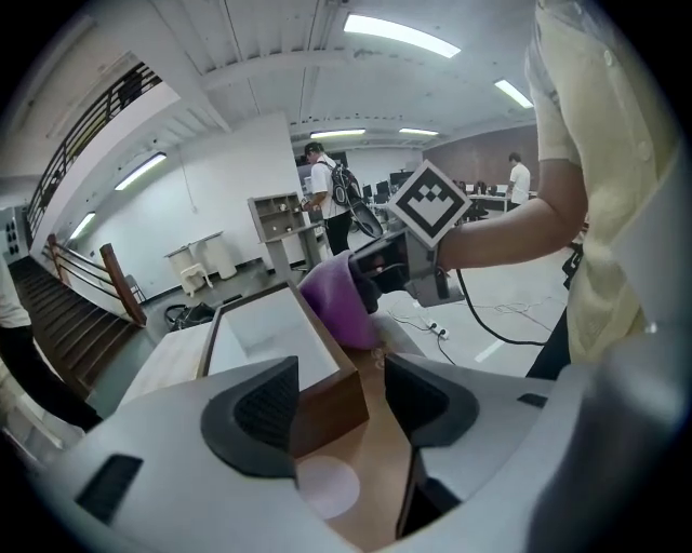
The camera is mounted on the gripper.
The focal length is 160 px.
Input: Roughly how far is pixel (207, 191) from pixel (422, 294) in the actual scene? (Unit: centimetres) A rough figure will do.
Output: 338
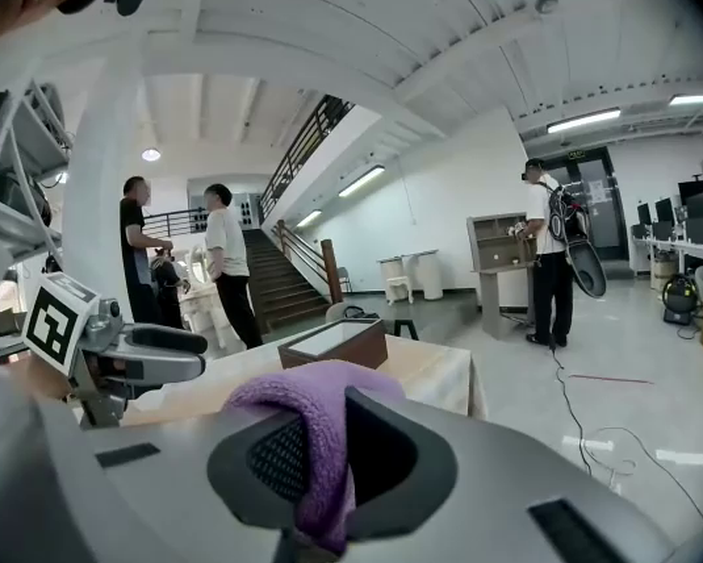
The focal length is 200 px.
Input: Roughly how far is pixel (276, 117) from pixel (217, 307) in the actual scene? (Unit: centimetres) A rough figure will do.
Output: 640
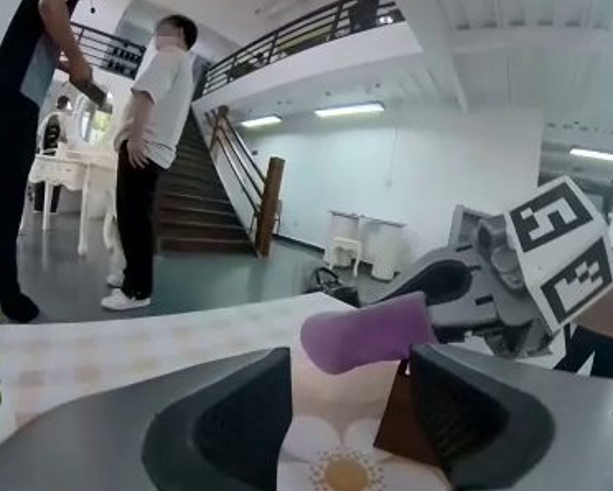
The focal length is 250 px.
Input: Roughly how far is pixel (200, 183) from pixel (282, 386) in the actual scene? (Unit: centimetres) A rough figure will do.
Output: 375
